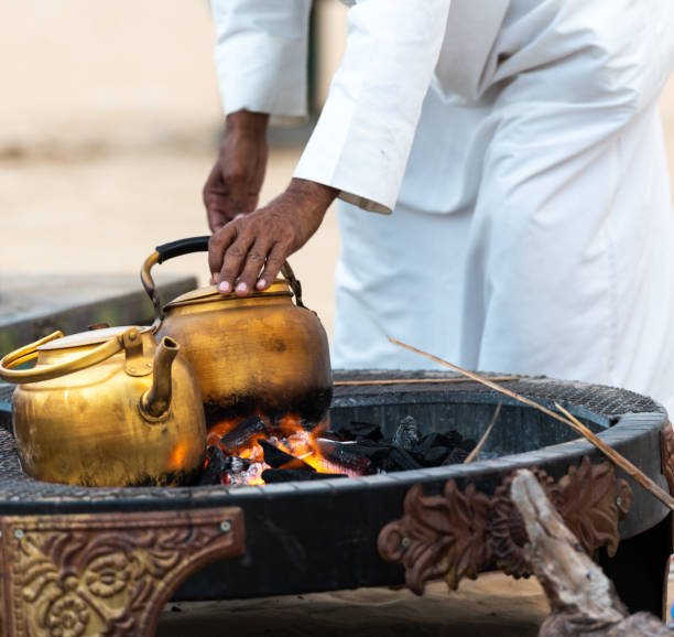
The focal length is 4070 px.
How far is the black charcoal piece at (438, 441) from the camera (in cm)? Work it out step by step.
Edges: (414, 444), (462, 439)
Actual span ≈ 5.0 cm
Span in pixels = √((462 − 414)² + (444 − 439)²) = 48 px
Depth = focal length × actual span ÷ span in pixels = 4070 × 5.0 ÷ 48 = 424.0 cm
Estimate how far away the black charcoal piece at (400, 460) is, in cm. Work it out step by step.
Edges: (385, 466), (421, 466)
Actual span ≈ 3.7 cm
Span in pixels = 421 − 385 = 36 px
Depth = focal length × actual span ÷ span in pixels = 4070 × 3.7 ÷ 36 = 418.3 cm
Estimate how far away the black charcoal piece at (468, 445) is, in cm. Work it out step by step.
Edges: (459, 440), (472, 449)
Actual span ≈ 1.7 cm
Span in pixels = √((472 − 459)² + (449 − 440)²) = 16 px
Depth = focal length × actual span ÷ span in pixels = 4070 × 1.7 ÷ 16 = 432.4 cm
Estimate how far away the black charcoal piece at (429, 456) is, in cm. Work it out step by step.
Edges: (411, 456), (449, 452)
Actual span ≈ 3.9 cm
Span in pixels = √((449 − 411)² + (456 − 452)²) = 38 px
Depth = focal length × actual span ÷ span in pixels = 4070 × 3.9 ÷ 38 = 417.7 cm
